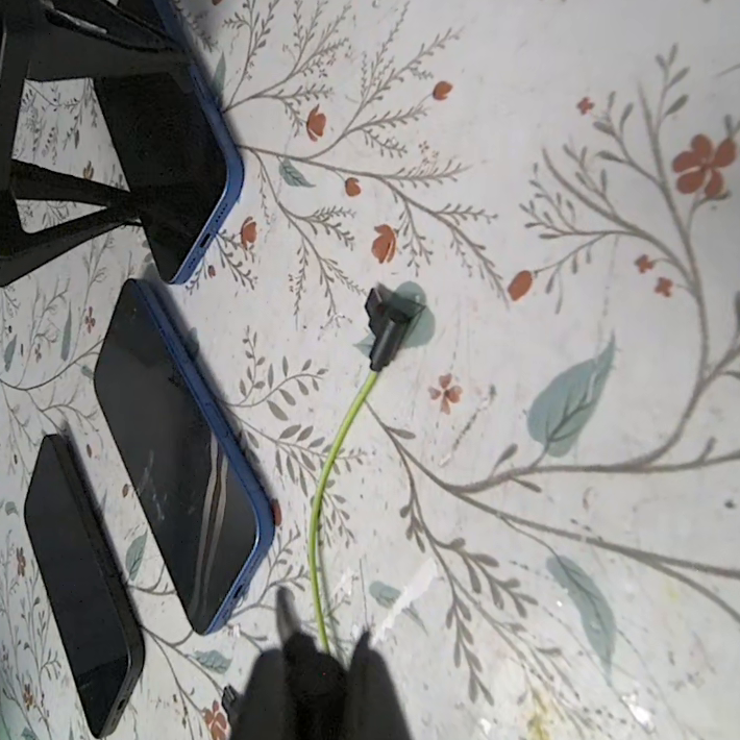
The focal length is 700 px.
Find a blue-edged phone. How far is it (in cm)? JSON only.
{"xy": [203, 495], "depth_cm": 28.3}
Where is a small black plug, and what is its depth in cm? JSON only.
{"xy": [391, 313], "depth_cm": 21.1}
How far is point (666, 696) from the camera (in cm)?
15.1
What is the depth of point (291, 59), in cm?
26.4
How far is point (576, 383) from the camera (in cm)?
17.0
